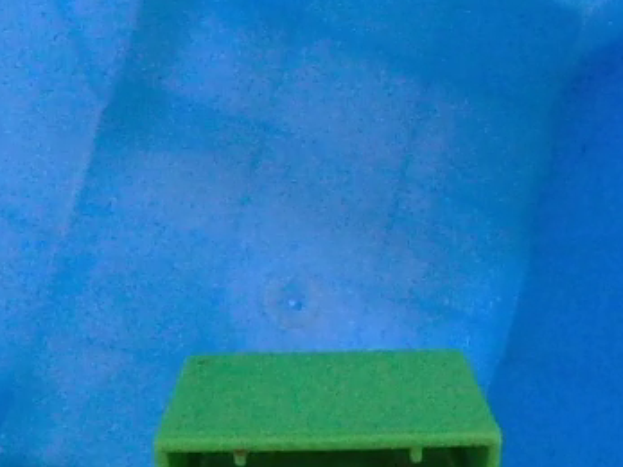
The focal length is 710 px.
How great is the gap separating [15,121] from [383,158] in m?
0.110

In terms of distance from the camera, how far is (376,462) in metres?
0.075

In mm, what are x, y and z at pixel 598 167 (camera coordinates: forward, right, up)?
(186, 76, 17)

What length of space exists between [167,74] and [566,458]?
5.50 inches

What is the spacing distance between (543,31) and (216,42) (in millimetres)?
98

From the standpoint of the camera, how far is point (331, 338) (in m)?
0.195

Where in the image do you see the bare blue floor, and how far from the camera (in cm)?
[280, 198], 19.5 cm

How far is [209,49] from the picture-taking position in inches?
7.67

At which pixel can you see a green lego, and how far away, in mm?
(327, 431), 63 mm

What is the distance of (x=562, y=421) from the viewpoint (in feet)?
0.541

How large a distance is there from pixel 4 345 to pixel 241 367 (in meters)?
0.098

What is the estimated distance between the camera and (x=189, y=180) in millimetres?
191

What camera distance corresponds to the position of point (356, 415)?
0.216 feet

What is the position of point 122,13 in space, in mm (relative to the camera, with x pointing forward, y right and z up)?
(175, -46, 53)

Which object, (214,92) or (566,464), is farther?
(214,92)

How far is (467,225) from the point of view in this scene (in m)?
0.205

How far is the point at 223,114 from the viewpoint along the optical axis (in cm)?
19.4

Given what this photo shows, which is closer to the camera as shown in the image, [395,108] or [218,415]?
[218,415]

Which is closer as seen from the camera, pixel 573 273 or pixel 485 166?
pixel 573 273
